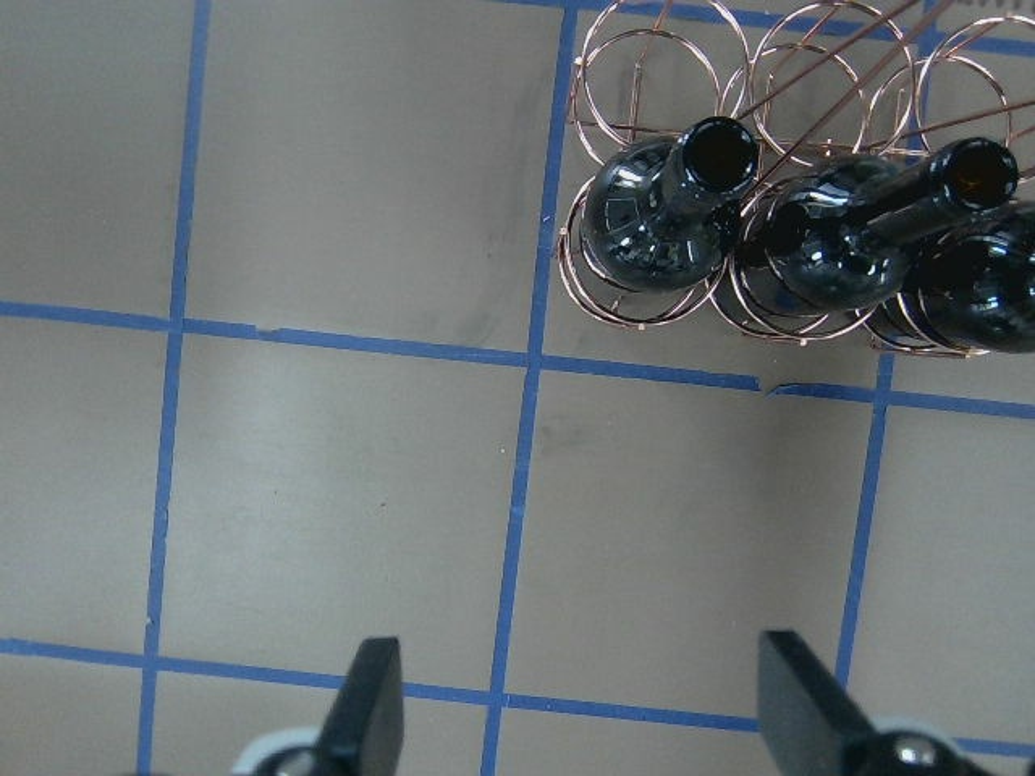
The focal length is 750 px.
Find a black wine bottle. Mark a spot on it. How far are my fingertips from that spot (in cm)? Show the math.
Where the fingertips would meet: at (577, 664), depth ≈ 16.0 cm
Black wine bottle: at (659, 230), depth ≈ 32.6 cm
Ahead = object depth - fingertip depth = 32.6 - 16.0 = 16.6 cm
Right of the fingertips ≈ 4.7 cm
Down from the fingertips ≈ -12.7 cm
Distance = √(ahead² + right² + down²) = √(16.6² + 4.7² + (-12.7)²) = 21.4 cm
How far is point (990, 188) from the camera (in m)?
0.245
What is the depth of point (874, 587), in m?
0.518
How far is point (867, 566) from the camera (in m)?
0.517
